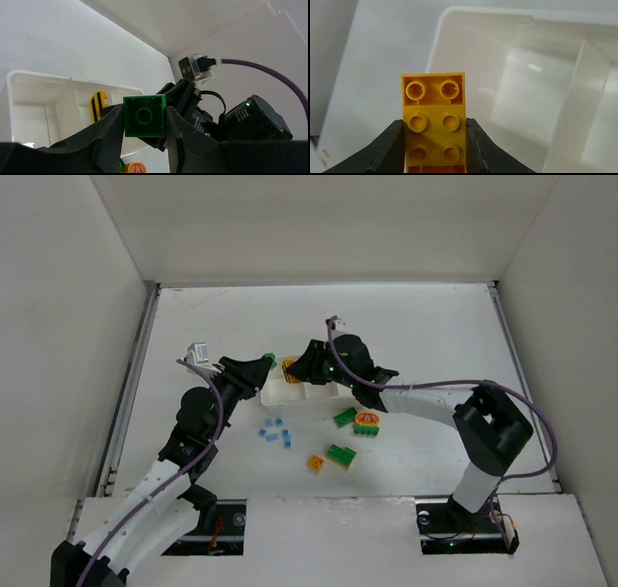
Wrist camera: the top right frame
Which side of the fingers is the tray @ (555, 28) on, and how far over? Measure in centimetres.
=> right: 7.4 cm
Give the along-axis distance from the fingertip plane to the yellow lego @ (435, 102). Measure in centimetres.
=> 0.5 cm
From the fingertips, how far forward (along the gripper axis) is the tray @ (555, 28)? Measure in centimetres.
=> 6.4 cm
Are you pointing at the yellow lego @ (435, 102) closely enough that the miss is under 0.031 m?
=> yes
